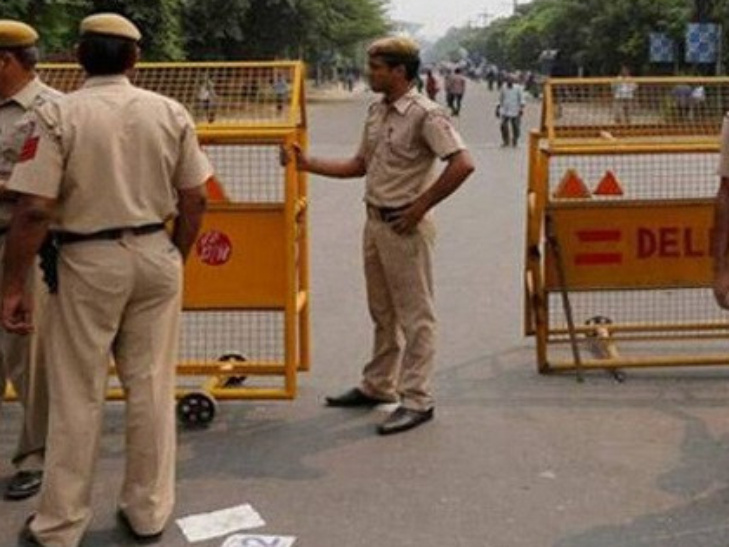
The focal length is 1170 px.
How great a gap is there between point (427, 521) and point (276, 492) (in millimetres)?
679

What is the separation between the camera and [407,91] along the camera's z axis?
17.9 feet

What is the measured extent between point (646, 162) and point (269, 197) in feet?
7.97

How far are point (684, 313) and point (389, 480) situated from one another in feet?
12.1

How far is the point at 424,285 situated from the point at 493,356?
1.52 meters

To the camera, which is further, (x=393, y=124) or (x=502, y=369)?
(x=502, y=369)

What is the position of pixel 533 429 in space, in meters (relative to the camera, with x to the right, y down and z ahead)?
(0.80, 0.73, 5.54)

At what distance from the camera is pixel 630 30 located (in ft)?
168

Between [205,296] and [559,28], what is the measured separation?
67.6m

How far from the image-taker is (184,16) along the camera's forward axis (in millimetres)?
39706

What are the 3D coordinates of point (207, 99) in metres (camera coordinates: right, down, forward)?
(-0.79, -0.87, 5.84)

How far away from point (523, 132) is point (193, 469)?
25.1 metres

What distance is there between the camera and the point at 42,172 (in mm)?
3903

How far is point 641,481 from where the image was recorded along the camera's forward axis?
4835 millimetres

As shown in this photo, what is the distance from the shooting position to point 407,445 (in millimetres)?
5289

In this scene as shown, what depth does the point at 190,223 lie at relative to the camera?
167 inches

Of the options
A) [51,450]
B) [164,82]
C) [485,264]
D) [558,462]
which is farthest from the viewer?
[485,264]

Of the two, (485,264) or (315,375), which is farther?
(485,264)

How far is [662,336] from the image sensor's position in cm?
695

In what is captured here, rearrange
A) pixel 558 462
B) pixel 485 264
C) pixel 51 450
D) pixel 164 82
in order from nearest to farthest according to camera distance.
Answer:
pixel 51 450 < pixel 558 462 < pixel 164 82 < pixel 485 264

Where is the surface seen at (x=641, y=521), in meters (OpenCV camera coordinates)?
(1.03, 0.93, 4.41)

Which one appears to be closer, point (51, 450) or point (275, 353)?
point (51, 450)

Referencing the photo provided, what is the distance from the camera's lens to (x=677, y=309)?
7932mm
